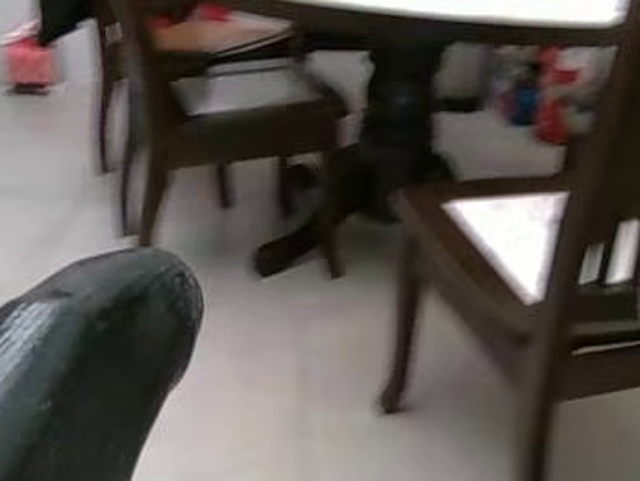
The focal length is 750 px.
Does pixel column 54, row 457 appear closer to the camera than pixel column 480, row 282 in this picture? (Y/N) Y
Depth of pixel column 492, row 226 from the viewer? I need it in meters. Roughly is fine. Roughly 0.99 m.
Along the viewing direction, how far away is pixel column 609, row 167? I need it in meters. Roughly is fine. Roughly 0.63 m.
Pixel column 32, row 387 vs pixel column 539, row 320: is the first one nearer the camera? (Y/N) Y
Checking: how far is pixel column 39, row 394 from my camera right now? I need it in meters. Roughly is fine. Its depth is about 0.07 m.
How far from pixel column 492, row 226 is pixel column 539, row 320? I need it in meters. Roughly is fine. approx 0.26 m
